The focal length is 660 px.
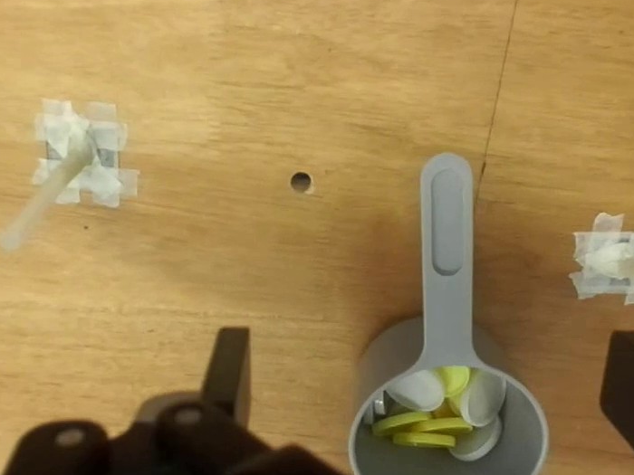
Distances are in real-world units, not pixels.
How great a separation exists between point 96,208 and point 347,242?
119mm

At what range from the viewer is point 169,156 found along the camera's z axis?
301mm

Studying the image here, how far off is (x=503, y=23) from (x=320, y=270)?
0.13 meters

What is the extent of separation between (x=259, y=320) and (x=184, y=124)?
4.05 inches

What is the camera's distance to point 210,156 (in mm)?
300

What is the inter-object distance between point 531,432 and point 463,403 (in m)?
0.03

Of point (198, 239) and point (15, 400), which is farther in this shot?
point (15, 400)

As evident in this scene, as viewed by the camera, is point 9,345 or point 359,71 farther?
point 9,345

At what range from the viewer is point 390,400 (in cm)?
32.0

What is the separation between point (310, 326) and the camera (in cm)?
33.2

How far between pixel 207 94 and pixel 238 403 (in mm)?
191

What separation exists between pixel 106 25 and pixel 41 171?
74 mm

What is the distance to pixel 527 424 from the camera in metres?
0.30

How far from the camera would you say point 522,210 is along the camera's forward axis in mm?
307

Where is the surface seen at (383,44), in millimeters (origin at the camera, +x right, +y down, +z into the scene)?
(27, -80, 282)

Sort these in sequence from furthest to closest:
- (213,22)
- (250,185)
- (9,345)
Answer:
(9,345)
(250,185)
(213,22)

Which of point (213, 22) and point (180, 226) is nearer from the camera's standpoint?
point (213, 22)

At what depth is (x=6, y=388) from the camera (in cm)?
34.9

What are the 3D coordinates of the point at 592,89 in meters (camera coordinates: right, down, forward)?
(0.116, -0.062, 0.287)

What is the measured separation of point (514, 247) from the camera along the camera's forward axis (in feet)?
1.03

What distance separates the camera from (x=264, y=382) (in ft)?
1.13

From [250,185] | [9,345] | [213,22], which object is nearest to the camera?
[213,22]

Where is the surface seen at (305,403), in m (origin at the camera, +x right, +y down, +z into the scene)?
(-0.006, 0.088, 0.349)
